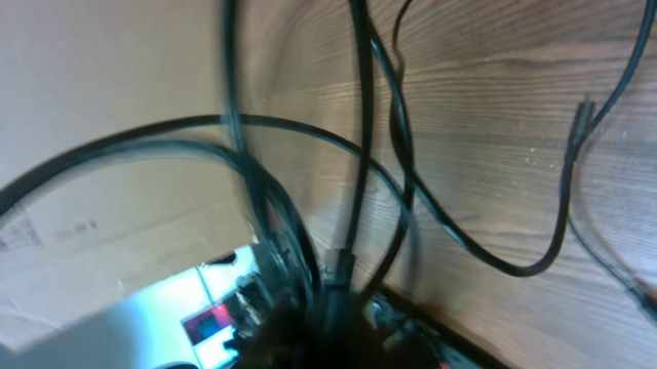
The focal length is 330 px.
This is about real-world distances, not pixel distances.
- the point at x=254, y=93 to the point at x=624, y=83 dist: 71.4cm
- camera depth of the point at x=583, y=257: 28.2cm
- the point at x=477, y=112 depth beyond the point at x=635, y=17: 11.4cm
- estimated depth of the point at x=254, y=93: 80.9cm
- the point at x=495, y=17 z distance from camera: 27.4cm
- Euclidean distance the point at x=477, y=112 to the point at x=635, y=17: 12.7cm
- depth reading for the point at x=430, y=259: 46.0cm
